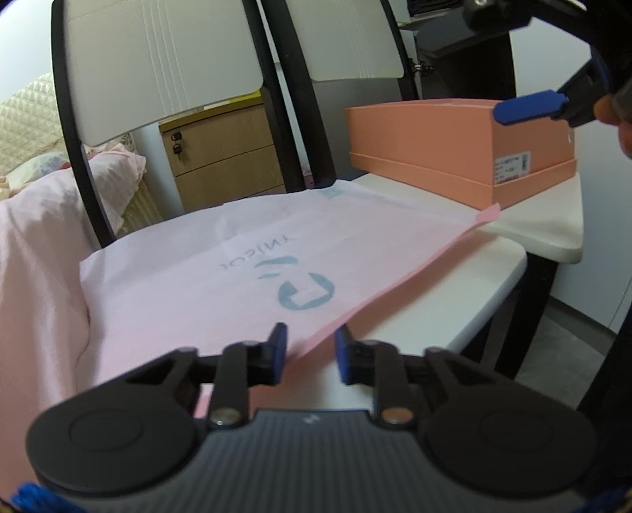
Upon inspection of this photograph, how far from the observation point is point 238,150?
868 millimetres

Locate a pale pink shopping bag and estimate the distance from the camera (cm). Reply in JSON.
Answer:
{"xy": [253, 268], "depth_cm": 28.3}

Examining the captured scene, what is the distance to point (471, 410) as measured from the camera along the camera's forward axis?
0.06 m

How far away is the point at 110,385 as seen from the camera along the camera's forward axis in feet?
0.20

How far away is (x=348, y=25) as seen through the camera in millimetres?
423

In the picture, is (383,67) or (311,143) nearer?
(311,143)

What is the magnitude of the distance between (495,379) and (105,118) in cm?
48.0

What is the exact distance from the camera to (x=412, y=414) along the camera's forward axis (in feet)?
0.20

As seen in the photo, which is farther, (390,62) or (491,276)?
(390,62)

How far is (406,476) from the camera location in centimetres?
4.1

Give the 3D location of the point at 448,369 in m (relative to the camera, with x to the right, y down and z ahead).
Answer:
(0.042, 0.033, 0.079)

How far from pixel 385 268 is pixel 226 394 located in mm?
192

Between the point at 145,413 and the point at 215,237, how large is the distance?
308mm

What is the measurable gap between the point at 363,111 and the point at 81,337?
1.720 ft

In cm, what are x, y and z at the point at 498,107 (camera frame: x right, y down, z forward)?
(13.5, -11.4, 16.0)

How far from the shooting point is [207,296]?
0.844ft

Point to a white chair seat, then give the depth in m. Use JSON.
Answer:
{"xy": [454, 304], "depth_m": 0.186}

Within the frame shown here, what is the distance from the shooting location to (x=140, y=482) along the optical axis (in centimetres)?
3.4

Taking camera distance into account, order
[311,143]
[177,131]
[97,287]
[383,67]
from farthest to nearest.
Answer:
[177,131]
[383,67]
[311,143]
[97,287]
